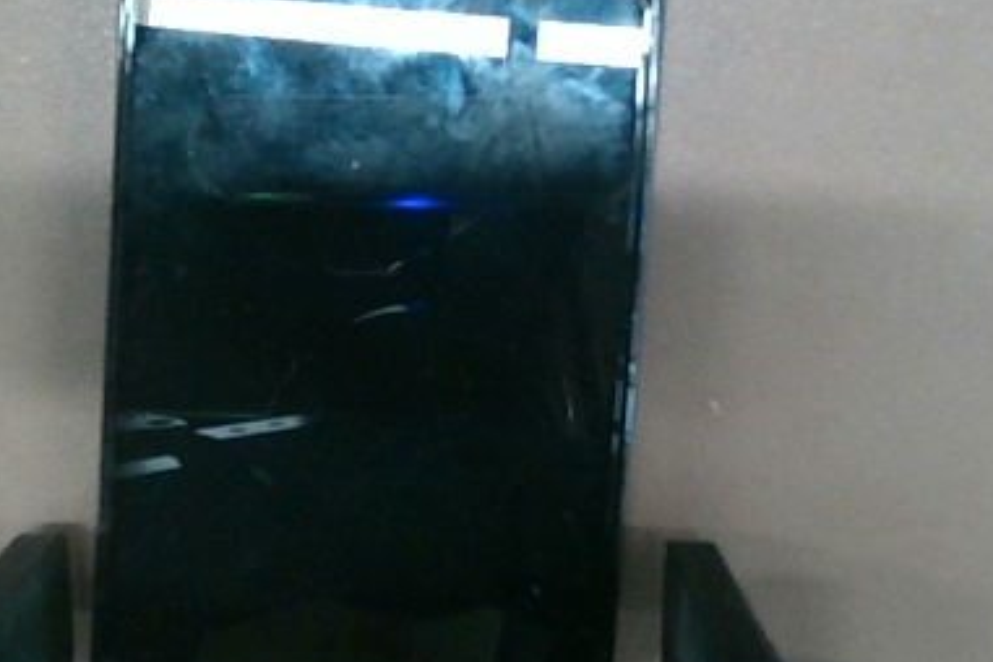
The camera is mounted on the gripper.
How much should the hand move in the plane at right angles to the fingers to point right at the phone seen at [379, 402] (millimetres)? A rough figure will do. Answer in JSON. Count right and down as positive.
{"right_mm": 2, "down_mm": -36}
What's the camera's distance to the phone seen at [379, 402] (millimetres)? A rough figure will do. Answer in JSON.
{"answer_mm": 134}
